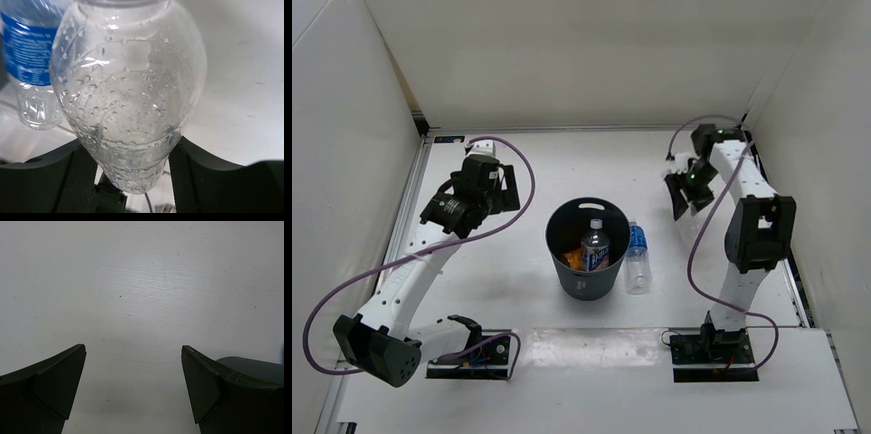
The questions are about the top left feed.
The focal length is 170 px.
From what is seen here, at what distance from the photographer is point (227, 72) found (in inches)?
7.13

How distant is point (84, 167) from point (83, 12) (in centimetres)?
12.9

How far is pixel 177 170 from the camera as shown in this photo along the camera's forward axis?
0.100 meters

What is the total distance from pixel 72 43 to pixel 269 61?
178 mm

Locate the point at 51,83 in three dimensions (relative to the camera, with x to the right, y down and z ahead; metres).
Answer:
(-0.090, -0.026, 0.172)

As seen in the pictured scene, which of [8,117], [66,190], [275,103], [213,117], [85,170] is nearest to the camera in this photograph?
[66,190]

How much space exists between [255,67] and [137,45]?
11.8cm

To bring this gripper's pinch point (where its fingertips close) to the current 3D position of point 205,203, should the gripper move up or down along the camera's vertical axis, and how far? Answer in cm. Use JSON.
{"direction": "down", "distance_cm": 1.8}

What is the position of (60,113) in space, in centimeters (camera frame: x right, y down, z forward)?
(-11.9, 0.7, 25.1)

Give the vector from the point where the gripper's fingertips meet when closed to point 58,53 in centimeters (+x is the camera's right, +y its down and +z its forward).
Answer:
(-6.8, -6.5, 0.3)

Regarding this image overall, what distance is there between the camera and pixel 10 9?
133mm

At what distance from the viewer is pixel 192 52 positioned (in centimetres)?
17.1

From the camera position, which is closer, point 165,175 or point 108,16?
point 108,16

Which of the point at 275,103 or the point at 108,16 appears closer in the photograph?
the point at 108,16

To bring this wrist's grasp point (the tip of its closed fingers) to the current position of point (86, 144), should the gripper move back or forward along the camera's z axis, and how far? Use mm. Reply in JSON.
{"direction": "back", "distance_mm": 43}

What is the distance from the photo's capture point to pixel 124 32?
0.151 metres

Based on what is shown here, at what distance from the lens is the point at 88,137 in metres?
0.111

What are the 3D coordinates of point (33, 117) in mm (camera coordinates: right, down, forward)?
(-147, 11, 233)

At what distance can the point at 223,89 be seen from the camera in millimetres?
198

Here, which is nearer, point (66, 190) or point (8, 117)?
point (66, 190)

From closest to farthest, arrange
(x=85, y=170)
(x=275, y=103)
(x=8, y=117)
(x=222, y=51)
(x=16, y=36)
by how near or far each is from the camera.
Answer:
(x=85, y=170) → (x=16, y=36) → (x=222, y=51) → (x=275, y=103) → (x=8, y=117)

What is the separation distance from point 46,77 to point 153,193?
530 mm

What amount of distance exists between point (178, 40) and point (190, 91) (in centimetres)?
6.5

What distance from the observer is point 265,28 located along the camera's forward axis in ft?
0.463

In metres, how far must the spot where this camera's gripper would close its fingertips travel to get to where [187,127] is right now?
0.140

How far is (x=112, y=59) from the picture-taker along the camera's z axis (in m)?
0.144

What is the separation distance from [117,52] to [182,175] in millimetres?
108
